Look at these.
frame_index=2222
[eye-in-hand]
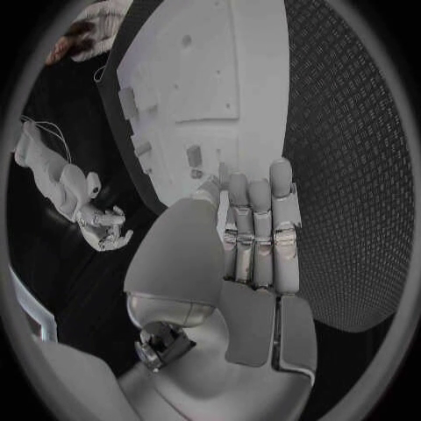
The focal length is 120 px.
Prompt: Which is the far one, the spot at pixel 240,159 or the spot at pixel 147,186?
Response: The spot at pixel 147,186

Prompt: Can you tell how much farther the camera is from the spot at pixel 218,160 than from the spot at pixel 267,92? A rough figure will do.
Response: 66 millimetres

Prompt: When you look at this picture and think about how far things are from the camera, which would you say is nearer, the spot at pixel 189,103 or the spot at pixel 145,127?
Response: The spot at pixel 189,103

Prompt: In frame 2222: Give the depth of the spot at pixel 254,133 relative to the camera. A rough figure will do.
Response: 112 millimetres

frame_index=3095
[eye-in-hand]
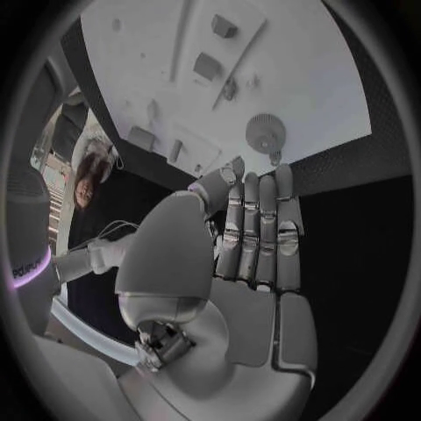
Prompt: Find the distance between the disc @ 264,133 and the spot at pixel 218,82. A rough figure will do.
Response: 81 millimetres

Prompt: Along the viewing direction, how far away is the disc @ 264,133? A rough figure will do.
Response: 139 millimetres

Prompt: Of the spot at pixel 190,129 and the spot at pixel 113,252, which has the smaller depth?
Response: The spot at pixel 190,129

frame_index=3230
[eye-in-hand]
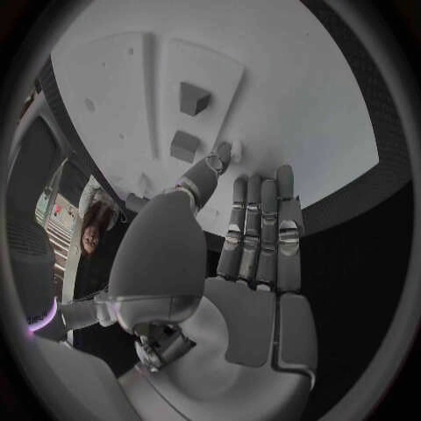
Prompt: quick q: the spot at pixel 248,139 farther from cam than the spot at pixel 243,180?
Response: No

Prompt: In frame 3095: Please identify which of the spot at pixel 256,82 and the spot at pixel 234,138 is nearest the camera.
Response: The spot at pixel 256,82

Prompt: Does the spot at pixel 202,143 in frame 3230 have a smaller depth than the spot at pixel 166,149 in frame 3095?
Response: Yes

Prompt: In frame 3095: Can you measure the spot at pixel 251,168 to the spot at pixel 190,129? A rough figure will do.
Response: 142 millimetres

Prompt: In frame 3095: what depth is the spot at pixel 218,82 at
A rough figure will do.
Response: 102 millimetres

